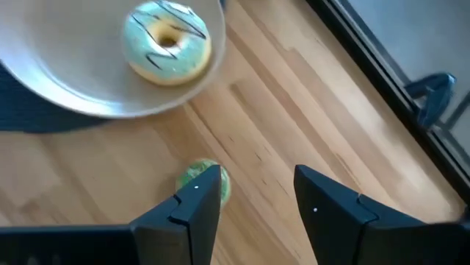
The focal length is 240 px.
Right or left — which way should the gripper go to back away from the donut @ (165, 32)?
Answer:
Right
Given that the donut won't move, must the white plate @ (61, 54) go left or right to reach it?
Answer:
Right
As seen in this image, should the gripper go down or up to get clear of the donut?
Answer:
Down
